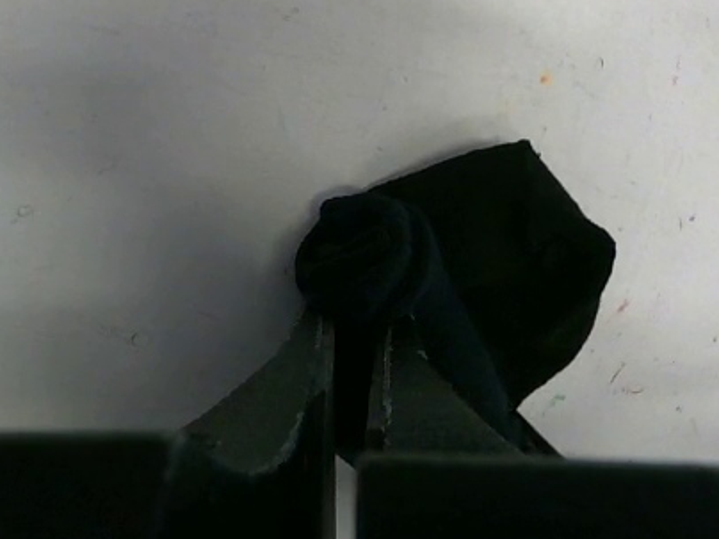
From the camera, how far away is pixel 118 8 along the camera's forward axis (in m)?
0.120

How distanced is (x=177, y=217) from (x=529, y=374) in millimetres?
104

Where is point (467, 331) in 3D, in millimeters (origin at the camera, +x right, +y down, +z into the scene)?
(24, 14, 156)

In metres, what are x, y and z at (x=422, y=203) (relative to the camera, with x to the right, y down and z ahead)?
(0.015, -0.016, 0.164)

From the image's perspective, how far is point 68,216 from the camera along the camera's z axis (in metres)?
0.128

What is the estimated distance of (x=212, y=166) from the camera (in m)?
0.139

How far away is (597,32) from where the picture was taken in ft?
0.603

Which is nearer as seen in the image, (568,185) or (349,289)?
(349,289)

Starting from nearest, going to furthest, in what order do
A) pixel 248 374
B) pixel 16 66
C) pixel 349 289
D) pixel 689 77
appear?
pixel 16 66 → pixel 349 289 → pixel 248 374 → pixel 689 77

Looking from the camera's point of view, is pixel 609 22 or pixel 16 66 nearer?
pixel 16 66

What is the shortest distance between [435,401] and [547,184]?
0.101 m

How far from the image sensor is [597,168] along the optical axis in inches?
8.00

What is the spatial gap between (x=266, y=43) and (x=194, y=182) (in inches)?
1.21

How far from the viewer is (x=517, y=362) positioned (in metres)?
0.184

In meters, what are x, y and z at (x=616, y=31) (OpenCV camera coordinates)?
(0.072, -0.067, 0.188)

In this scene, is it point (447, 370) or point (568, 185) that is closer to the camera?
point (447, 370)

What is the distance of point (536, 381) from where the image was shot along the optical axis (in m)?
0.194

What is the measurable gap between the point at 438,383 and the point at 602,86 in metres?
0.130

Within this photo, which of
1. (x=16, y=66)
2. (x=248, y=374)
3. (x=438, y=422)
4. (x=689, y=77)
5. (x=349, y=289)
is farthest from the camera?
(x=689, y=77)

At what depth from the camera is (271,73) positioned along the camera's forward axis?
139 millimetres

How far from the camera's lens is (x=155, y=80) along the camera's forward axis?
12.8 centimetres

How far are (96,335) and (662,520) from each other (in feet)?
0.410

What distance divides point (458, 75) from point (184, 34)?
67 mm
